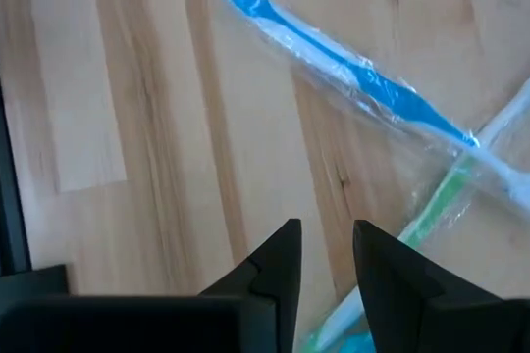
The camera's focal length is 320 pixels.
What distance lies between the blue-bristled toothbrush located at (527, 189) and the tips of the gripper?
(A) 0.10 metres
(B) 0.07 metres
(A)
